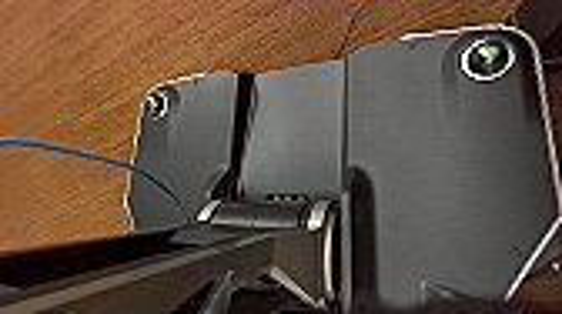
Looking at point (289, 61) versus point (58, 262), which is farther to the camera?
point (289, 61)

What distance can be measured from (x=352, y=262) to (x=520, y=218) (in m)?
0.194

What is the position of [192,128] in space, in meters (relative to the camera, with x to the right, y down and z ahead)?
(-0.156, -0.050, 0.536)

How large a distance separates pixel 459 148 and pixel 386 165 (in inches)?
3.55

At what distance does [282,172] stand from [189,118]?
0.652 feet

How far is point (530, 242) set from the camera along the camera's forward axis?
335 millimetres

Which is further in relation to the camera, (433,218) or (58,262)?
(433,218)

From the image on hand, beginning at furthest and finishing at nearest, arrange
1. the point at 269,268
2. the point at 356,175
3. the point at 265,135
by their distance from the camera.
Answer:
1. the point at 265,135
2. the point at 356,175
3. the point at 269,268

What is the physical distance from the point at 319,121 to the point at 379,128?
104 mm

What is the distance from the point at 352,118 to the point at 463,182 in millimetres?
157

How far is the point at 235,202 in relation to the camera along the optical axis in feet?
1.267

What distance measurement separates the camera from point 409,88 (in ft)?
1.322

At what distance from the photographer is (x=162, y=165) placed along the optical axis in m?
0.548

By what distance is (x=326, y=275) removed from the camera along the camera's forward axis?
32.2 centimetres

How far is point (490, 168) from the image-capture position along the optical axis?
0.363 m

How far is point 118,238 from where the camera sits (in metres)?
0.230

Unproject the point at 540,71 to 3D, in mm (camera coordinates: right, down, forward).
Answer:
(295, -97, 344)

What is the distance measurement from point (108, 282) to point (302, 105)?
405mm

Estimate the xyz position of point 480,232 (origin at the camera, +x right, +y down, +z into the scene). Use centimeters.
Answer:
(23.4, 8.9, 35.5)

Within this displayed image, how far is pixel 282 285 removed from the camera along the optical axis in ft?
0.947

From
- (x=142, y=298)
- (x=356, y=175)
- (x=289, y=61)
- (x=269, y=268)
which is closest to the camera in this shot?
(x=142, y=298)

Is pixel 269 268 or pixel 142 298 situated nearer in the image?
pixel 142 298

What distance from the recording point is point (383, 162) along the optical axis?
0.396 m
